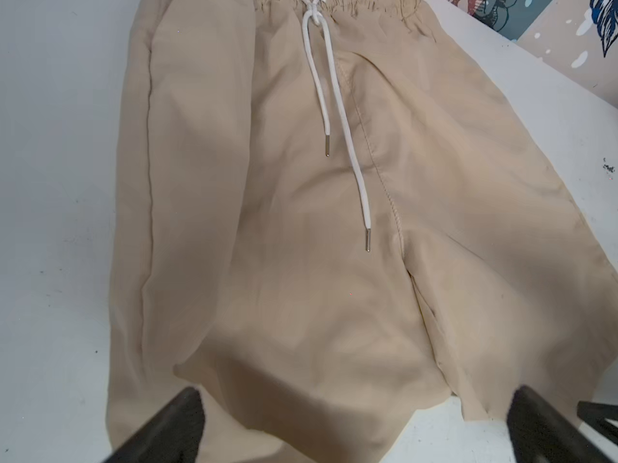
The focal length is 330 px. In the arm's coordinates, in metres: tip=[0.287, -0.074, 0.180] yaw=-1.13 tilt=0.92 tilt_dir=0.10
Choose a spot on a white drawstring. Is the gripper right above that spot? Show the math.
White drawstring: at (340, 100)
Where the gripper would land: (258, 376)
Gap right in the picture ≈ 0.058 m
Gap up in the picture ≈ 0.245 m
Picture right, in the arm's axes = (cos(yaw), sin(yaw)) = (cos(-1.13), sin(-1.13)) = (0.427, -0.904)
Picture up, in the arm's axes = (-sin(yaw), cos(yaw)) = (0.904, 0.427)
Move = gap right × picture right + gap up × picture up = 0.058 × (0.427, -0.904) + 0.245 × (0.904, 0.427) = (0.246, 0.052) m
New position = tip + move = (0.287, -0.074) + (0.246, 0.052) = (0.533, -0.022) m
Distance to move = √(0.246² + 0.052²) = 0.251 m
Lined up (within 0.02 m)? 0.251 ≥ 0.02, so no
